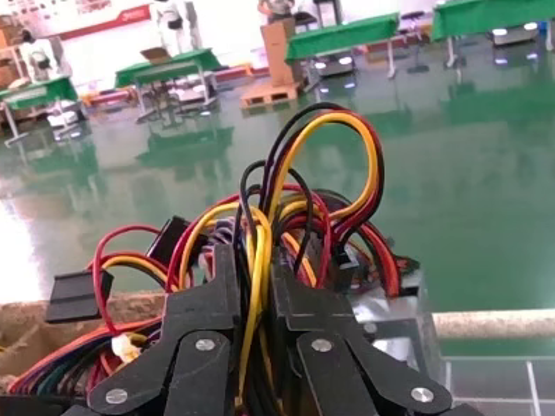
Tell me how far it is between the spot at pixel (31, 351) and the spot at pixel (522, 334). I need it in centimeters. 48.1 centimeters
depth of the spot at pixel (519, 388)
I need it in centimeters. 58.8 centimeters
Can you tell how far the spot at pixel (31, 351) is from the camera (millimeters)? 577 millimeters
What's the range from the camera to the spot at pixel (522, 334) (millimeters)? 605 millimeters
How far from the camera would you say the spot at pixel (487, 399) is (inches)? 23.5 inches
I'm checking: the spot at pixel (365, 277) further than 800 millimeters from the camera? No
